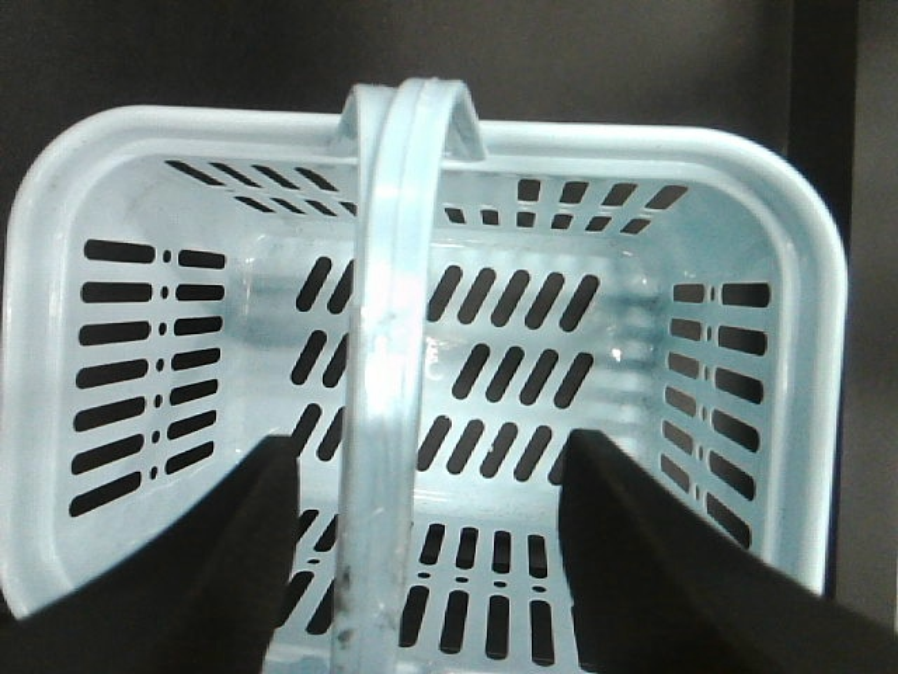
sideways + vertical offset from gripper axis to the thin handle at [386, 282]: 8 mm left, then 33 mm up
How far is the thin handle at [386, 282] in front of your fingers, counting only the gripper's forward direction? 12 mm
